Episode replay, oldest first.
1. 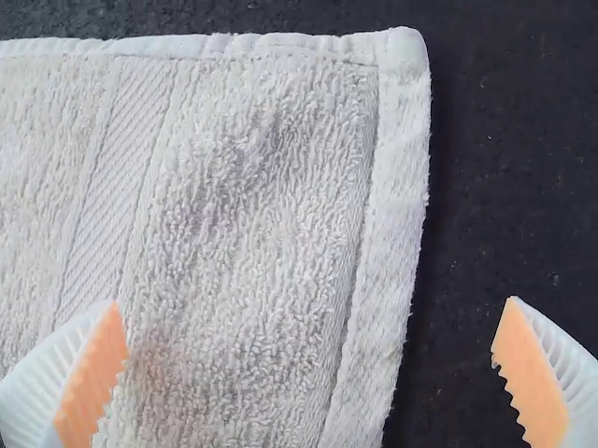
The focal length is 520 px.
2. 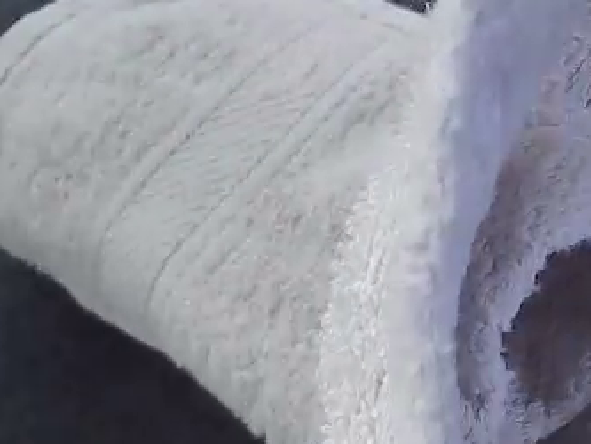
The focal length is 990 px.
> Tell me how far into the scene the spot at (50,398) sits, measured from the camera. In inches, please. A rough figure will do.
around 10 in
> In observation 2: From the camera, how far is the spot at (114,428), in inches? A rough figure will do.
around 10 in
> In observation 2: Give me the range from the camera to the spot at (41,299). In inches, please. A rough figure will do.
around 11 in
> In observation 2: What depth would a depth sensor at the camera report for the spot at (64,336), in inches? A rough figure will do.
around 10 in
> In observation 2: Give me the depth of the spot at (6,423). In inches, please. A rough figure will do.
around 10 in
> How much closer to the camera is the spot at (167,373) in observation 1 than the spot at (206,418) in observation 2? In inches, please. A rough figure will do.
5 in
